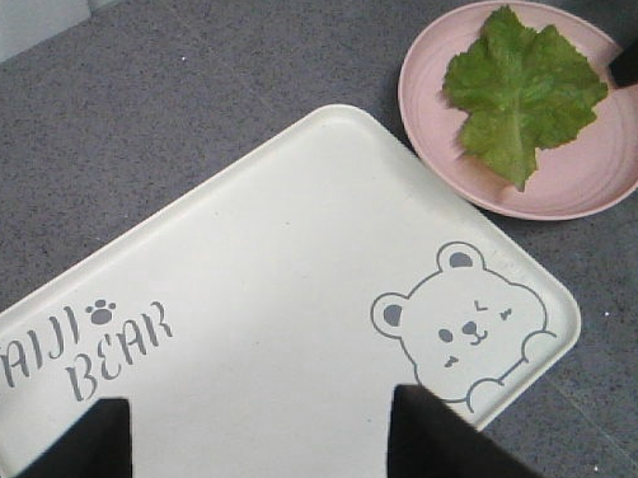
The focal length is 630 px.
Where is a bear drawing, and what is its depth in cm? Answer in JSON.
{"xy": [467, 326], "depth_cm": 45.0}
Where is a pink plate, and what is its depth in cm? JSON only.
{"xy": [582, 177], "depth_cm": 51.0}
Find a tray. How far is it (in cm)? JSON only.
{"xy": [258, 319], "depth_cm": 44.9}
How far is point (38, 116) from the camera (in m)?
0.54
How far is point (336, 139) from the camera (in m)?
0.52
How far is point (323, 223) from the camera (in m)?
0.48
